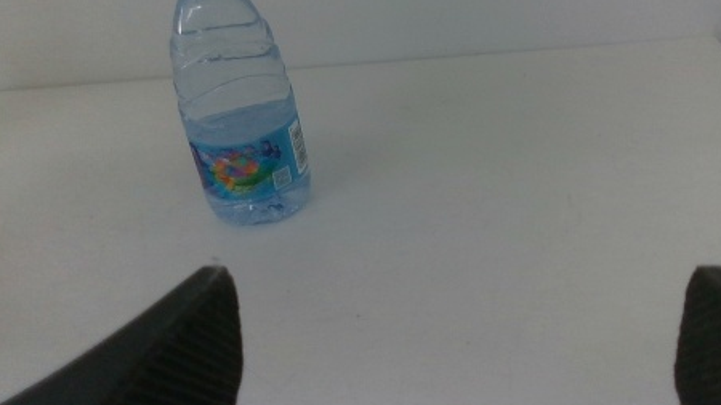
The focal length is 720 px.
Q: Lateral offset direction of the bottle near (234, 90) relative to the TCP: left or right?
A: left
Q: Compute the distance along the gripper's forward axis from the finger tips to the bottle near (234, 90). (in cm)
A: around 29 cm
